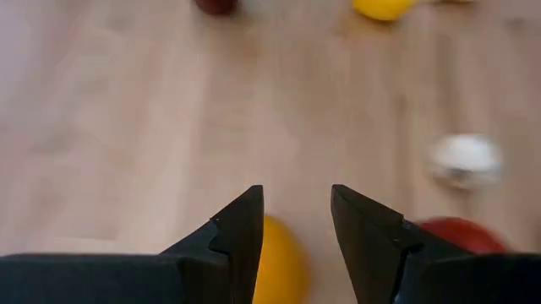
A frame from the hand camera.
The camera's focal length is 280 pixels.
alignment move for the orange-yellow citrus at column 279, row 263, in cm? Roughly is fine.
left 1, then down 6
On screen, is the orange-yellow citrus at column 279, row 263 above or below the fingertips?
Below
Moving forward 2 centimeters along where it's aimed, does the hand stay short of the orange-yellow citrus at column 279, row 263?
Yep
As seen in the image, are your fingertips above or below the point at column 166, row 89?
Below
